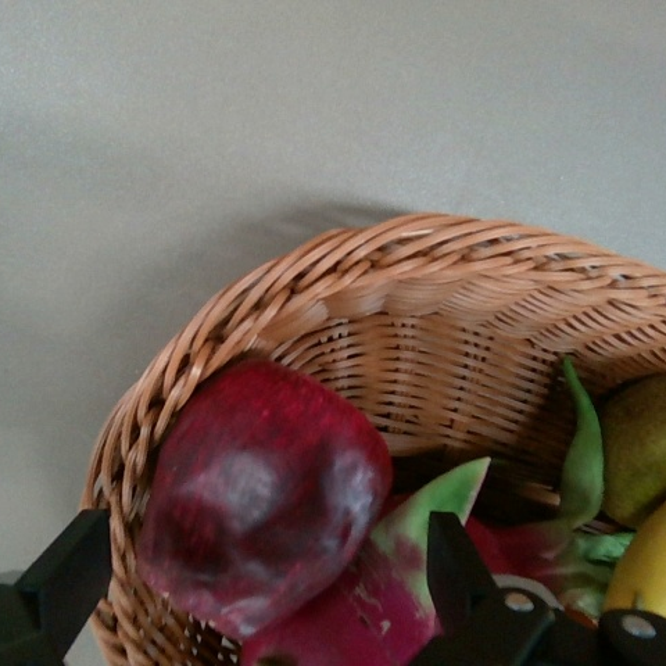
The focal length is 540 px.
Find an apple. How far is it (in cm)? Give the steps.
Position in the image: (261, 491)
Opposite edges: (189, 614), (326, 387)
Size in the image = √((326 - 189)² + (614 - 387)²) = 265 px
Physical size ≈ 7.7 cm
Distance = focal length × physical size / size in the image = 540 × 7.7 / 265 = 15.7 cm
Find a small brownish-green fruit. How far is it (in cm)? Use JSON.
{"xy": [663, 437], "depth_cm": 20.5}
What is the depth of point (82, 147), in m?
0.203
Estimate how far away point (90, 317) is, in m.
0.219
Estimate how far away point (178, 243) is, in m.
0.217
